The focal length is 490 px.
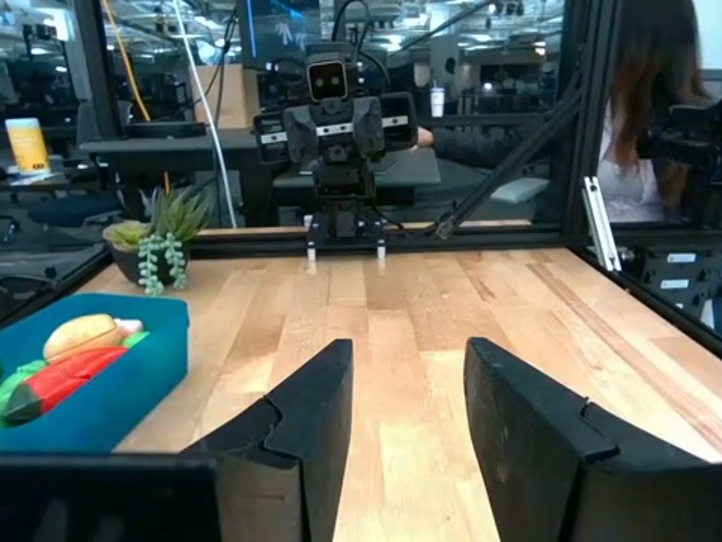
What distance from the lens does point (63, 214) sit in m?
2.90

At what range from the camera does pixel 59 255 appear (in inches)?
132.07

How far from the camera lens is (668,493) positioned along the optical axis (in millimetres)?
43

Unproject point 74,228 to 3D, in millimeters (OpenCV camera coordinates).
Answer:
(-1758, -263, 2997)

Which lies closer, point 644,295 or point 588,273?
point 644,295

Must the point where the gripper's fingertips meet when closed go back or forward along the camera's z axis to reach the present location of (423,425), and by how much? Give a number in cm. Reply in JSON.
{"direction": "forward", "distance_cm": 26.3}

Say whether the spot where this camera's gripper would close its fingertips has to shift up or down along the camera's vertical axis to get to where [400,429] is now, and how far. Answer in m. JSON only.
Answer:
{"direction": "down", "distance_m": 0.100}

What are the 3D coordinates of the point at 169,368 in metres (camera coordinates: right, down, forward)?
(-0.162, 0.082, 0.412)

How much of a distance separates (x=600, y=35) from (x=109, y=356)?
710 millimetres

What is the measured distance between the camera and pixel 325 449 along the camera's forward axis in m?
0.07

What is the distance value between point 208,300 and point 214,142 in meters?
0.54

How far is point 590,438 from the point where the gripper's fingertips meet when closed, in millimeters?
51

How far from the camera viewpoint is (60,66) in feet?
11.01

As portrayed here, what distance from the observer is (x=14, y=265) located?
10.567ft

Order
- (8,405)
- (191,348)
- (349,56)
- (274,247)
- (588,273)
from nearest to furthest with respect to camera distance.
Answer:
(8,405), (191,348), (349,56), (588,273), (274,247)

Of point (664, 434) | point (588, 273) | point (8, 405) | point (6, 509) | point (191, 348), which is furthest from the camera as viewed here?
point (588, 273)

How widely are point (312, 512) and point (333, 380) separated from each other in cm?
2.2

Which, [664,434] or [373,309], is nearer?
[664,434]

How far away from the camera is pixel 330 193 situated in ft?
2.42

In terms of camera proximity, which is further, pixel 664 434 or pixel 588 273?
pixel 588 273

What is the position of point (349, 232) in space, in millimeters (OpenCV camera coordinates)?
(-17, -60, 764)

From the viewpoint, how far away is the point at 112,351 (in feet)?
1.21

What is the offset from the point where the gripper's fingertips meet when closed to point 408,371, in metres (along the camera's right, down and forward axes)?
(0.032, 0.071, 0.336)

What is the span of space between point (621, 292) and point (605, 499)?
2.061ft

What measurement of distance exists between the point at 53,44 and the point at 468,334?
3899 mm

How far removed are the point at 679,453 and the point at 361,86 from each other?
58.7 centimetres

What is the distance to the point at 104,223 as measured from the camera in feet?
9.77
